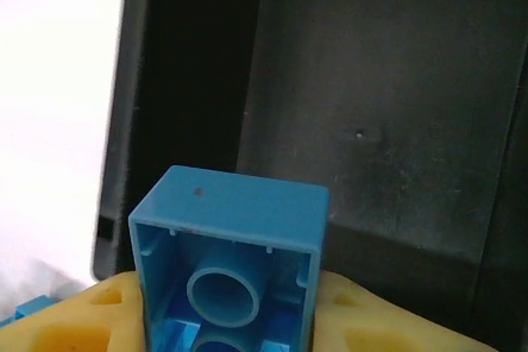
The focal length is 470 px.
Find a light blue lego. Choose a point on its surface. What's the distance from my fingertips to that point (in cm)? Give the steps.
Where the fingertips would meet: at (229, 301), depth ≈ 9.4 cm
Light blue lego: at (228, 244), depth ≈ 7.9 cm
Forward = object depth − fingertip depth = 7.9 − 9.4 = -1.5 cm
Right of the fingertips ≈ 0.0 cm
Down from the fingertips ≈ -1.5 cm
Distance = √(forward² + right² + down²) = √((-1.5)² + 0.0² + (-1.5)²) = 2.1 cm
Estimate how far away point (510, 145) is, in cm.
15.4
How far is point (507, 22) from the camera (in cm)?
15.5
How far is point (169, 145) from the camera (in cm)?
15.4
